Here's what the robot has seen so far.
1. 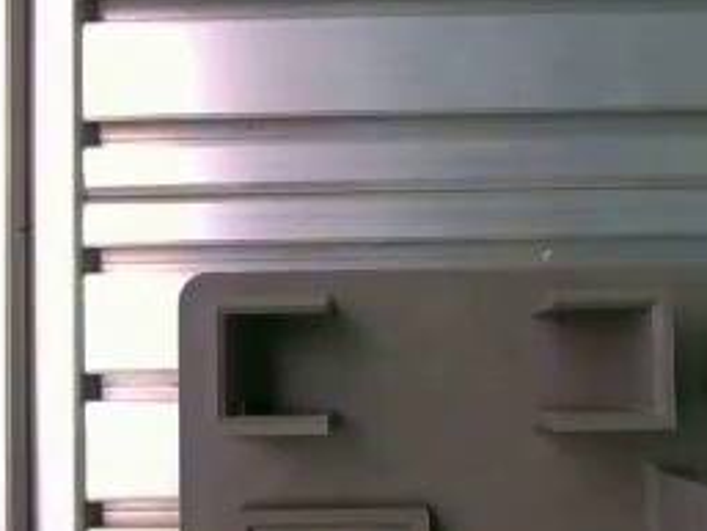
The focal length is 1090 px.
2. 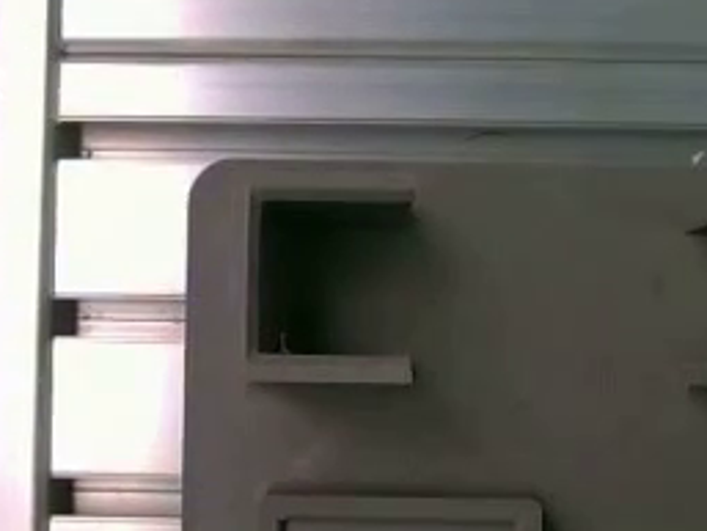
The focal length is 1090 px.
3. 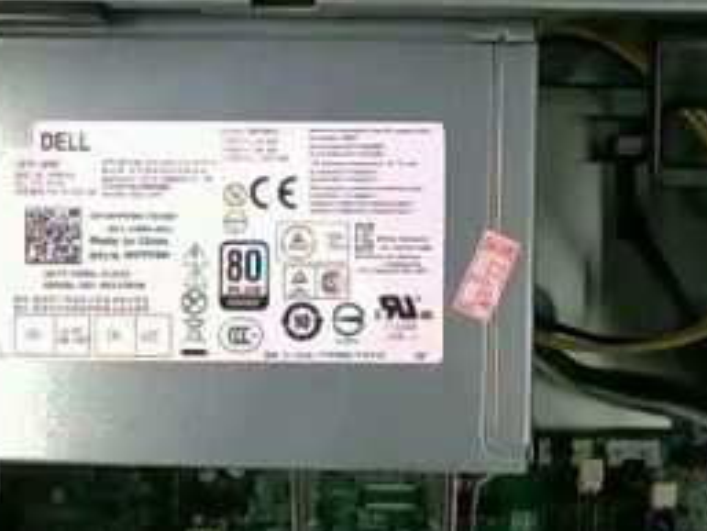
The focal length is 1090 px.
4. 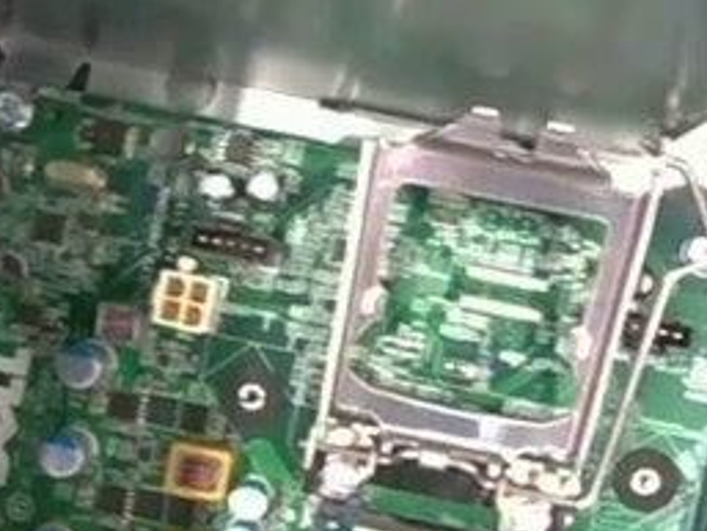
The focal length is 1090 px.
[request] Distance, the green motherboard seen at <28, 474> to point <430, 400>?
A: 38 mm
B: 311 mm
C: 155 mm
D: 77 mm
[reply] D
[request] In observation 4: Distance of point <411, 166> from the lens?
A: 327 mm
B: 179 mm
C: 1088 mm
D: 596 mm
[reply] B
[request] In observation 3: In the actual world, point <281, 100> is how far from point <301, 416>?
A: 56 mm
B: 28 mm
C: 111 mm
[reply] A
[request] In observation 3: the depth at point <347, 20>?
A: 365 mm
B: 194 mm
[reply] B
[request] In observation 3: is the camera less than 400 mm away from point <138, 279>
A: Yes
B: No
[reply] A
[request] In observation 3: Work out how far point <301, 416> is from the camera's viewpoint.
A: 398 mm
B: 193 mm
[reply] B
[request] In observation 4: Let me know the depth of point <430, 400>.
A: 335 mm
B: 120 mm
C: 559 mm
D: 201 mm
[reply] D
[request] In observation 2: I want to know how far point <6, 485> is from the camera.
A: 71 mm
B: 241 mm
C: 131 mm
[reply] B
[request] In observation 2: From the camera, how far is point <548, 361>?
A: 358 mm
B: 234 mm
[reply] B
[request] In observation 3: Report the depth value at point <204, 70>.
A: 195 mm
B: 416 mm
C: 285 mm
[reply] A
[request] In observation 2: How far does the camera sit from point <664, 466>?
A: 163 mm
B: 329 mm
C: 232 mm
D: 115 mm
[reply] C
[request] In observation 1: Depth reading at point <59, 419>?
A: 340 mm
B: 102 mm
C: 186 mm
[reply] A
